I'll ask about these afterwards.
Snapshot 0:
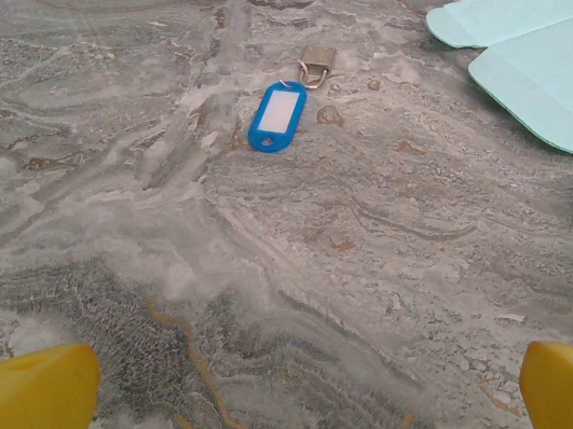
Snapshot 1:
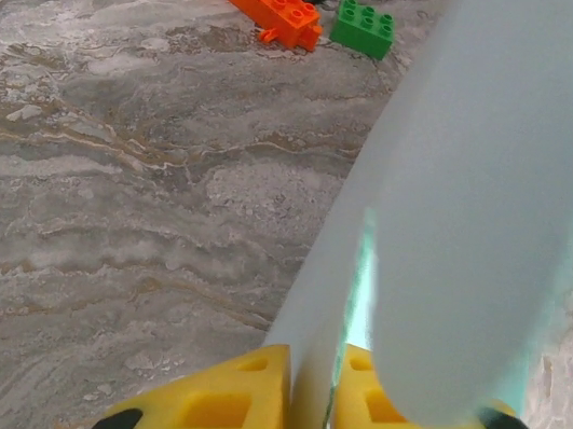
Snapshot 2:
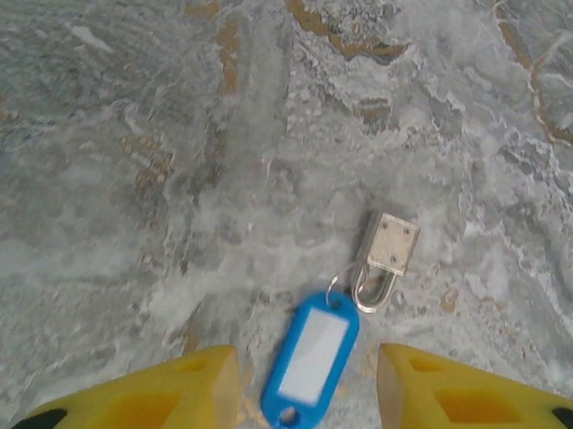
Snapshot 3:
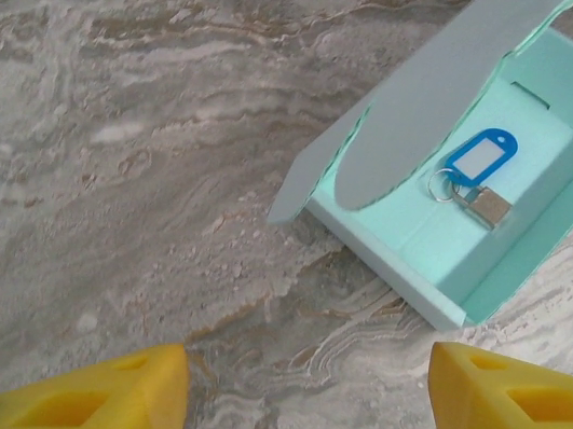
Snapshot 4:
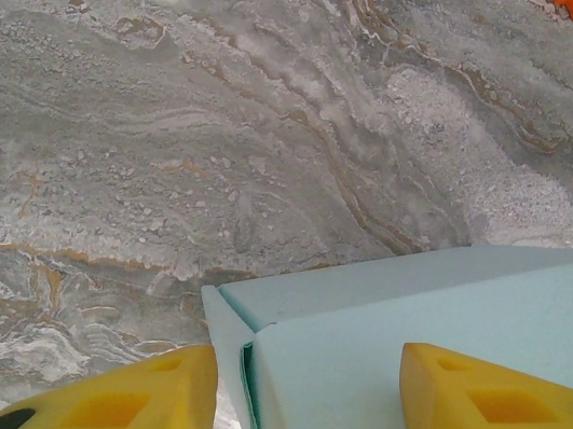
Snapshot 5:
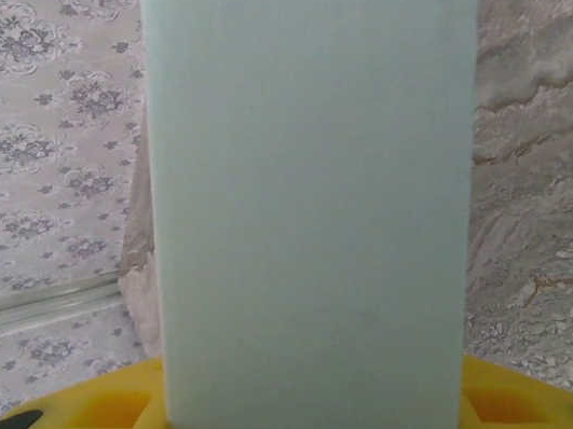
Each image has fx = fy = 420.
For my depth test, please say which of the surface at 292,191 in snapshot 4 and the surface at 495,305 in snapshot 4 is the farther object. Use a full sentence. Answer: Comparing how far the surface at 292,191 in snapshot 4 and the surface at 495,305 in snapshot 4 are from the camera, the farther is the surface at 292,191 in snapshot 4.
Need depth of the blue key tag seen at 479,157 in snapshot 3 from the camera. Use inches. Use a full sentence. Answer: Relative to the camera, the blue key tag seen at 479,157 in snapshot 3 sits at a depth of 9.1 inches.
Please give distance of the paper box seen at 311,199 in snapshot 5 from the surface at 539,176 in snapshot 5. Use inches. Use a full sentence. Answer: The direct distance between the paper box seen at 311,199 in snapshot 5 and the surface at 539,176 in snapshot 5 works out to 4.7 inches.
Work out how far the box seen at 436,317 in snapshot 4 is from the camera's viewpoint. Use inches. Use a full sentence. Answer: Judging by eye, the box seen at 436,317 in snapshot 4 is 4.5 inches from the camera.
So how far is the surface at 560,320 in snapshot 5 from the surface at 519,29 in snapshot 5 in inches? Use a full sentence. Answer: Measured in 3D, the distance from the surface at 560,320 in snapshot 5 to the surface at 519,29 in snapshot 5 is 4.0 inches.
